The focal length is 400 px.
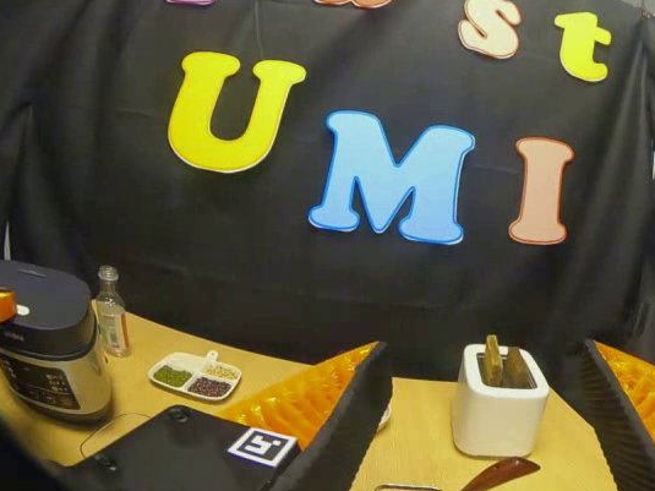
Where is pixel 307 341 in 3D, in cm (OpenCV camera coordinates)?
(-6.3, 26.2, 94.8)

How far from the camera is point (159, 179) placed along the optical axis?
901 mm

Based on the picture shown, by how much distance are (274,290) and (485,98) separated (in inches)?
29.47

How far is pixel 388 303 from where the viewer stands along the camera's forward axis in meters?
0.928

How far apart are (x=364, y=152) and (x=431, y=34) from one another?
0.396 meters

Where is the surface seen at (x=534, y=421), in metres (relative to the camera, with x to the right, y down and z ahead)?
(0.258, 0.305, 0.461)

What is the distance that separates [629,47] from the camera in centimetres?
78.8

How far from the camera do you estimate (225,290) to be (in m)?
0.939

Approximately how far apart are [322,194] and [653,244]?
2.823ft

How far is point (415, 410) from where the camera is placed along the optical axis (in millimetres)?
680

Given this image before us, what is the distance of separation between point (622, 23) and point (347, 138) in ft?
3.242

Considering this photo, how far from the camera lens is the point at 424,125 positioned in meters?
0.880

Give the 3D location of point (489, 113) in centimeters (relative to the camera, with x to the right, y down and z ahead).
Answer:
(39.0, -37.4, 86.4)

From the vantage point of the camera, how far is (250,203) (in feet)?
2.999

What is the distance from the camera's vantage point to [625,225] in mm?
799

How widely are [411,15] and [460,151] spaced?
438 millimetres

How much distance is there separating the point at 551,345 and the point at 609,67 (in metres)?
0.948

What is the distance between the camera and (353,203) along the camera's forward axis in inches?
35.90
